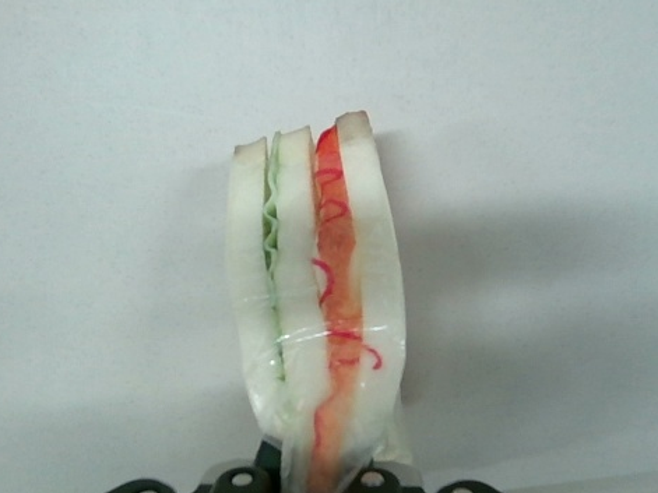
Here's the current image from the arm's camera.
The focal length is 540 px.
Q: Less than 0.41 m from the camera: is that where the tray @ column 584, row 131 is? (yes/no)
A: Yes
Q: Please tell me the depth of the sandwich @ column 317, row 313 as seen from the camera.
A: 0.139 m
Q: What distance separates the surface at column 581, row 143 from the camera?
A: 0.212 m
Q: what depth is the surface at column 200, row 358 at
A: 0.236 m
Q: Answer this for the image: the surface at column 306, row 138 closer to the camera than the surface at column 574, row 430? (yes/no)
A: Yes
